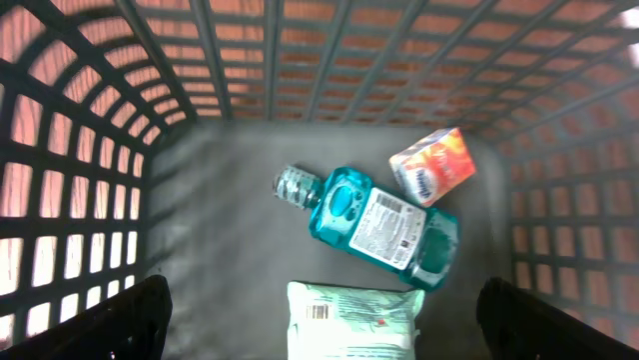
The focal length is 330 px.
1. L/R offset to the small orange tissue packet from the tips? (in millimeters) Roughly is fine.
right 107
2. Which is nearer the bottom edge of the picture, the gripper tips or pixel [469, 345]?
pixel [469, 345]
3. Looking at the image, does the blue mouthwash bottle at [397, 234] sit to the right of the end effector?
yes
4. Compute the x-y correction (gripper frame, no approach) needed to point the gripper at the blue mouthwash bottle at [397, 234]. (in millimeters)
right 68, down 98
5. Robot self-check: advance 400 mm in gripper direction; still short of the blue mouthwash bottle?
no
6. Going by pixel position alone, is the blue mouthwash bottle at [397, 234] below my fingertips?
no
